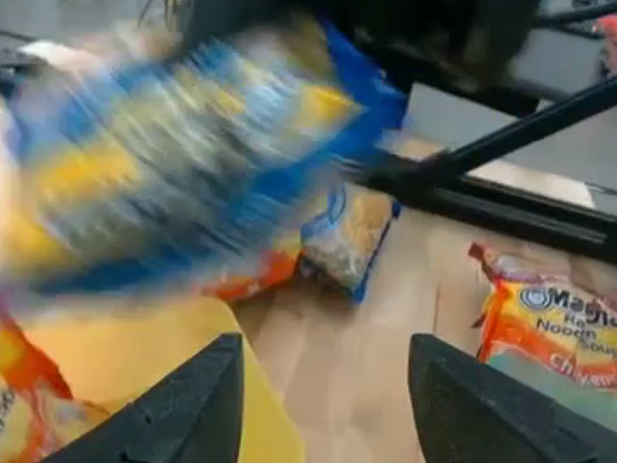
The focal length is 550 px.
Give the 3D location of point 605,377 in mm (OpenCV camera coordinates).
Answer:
(191, 94, 358)

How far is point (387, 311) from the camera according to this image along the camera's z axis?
440 mm

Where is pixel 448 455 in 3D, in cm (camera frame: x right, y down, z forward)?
(2.2, 3.5, 8.6)

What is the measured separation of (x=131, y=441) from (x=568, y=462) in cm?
4.9

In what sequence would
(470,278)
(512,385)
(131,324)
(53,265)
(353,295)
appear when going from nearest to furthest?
(512,385) < (53,265) < (131,324) < (353,295) < (470,278)

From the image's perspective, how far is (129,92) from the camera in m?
0.170

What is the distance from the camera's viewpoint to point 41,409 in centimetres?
24.5

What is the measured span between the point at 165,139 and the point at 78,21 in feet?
12.208

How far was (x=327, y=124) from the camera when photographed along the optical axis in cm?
14.5

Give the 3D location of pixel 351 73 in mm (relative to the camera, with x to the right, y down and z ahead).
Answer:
(12, -43, 153)

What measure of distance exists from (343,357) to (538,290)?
0.143m

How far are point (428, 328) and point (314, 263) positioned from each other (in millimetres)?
102

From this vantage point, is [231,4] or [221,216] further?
[231,4]

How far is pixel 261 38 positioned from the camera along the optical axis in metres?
0.181

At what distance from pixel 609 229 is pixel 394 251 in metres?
0.236

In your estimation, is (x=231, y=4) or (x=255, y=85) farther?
(x=231, y=4)

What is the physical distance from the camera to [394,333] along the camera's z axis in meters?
0.421

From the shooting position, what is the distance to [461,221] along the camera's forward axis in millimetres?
574

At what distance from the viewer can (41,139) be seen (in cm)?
16.3

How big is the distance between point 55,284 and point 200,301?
0.588 feet

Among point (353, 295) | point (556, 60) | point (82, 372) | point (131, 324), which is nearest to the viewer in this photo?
point (82, 372)

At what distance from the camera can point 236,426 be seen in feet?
0.305

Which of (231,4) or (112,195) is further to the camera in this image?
(231,4)
